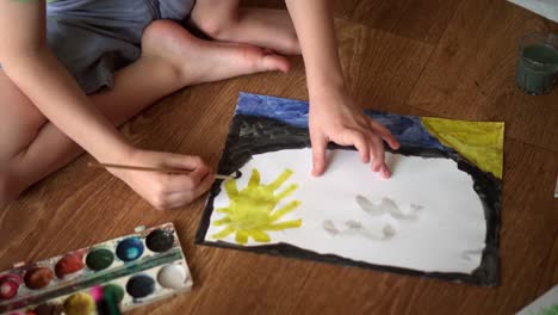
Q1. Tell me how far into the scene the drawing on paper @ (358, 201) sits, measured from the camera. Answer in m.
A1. around 1.046 metres

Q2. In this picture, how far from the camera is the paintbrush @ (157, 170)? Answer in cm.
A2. around 102.1 centimetres

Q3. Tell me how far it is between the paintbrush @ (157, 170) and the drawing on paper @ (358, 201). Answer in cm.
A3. around 21.0 centimetres

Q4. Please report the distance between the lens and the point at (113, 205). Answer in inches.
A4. around 41.9 inches

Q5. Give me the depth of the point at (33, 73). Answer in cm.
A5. around 101.5 centimetres

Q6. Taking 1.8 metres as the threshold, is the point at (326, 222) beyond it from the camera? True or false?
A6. false

